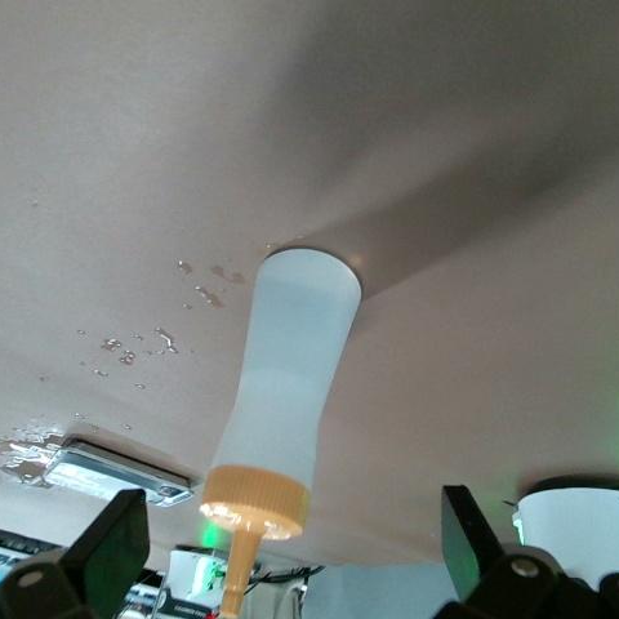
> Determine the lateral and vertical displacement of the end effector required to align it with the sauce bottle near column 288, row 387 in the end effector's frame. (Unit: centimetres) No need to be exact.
left: 1 centimetre, then up: 1 centimetre
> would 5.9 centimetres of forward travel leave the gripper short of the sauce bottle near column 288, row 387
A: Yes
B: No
A: Yes
